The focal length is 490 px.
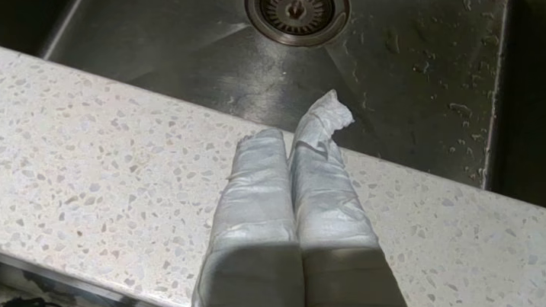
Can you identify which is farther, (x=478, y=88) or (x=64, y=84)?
(x=478, y=88)

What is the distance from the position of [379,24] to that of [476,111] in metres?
0.14

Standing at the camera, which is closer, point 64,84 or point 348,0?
point 64,84

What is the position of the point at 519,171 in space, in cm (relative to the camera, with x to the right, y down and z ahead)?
(22.0, 1.6, 45.6)

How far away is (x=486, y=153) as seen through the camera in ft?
1.65

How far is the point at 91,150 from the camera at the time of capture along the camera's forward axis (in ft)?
0.74

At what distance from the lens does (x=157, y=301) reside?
200 mm

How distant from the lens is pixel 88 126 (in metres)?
0.23

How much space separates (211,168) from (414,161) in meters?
0.31

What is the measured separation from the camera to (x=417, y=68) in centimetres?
54.1

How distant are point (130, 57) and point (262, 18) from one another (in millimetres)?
151

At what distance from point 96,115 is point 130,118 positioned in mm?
17

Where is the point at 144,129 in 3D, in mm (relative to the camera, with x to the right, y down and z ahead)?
(-62, -12, 233)

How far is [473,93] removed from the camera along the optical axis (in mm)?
533

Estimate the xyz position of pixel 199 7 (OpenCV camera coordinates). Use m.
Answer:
(-0.083, -0.163, 0.551)

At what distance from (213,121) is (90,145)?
0.196 ft

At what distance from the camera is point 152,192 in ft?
0.72

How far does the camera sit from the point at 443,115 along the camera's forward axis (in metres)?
0.52

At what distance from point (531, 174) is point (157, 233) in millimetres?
350

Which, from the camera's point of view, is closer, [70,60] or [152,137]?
[152,137]

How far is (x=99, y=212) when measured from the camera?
0.21 metres
